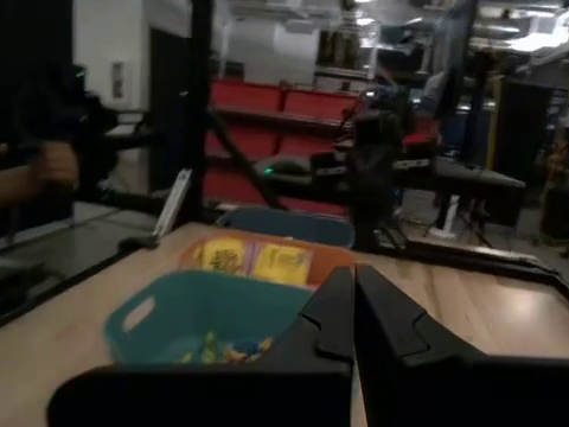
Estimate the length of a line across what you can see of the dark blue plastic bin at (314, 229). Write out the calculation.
True span: about 21.2 cm
Opposite edges: (225, 213), (353, 235)
Span in the image = sqrt((353 - 225)^2 + (235 - 213)^2) = 130 px
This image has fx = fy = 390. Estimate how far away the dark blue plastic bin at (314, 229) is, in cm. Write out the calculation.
Distance from the camera = focal length * true span / span in the image = 390 * 21.2 / 130 = 63.6 cm
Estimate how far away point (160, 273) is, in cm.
56.0
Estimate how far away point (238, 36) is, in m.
3.914
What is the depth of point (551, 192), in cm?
448.9
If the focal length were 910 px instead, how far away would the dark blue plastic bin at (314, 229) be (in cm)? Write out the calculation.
Distance from the camera = focal length * true span / span in the image = 910 * 21.2 / 130 = 148.4 cm
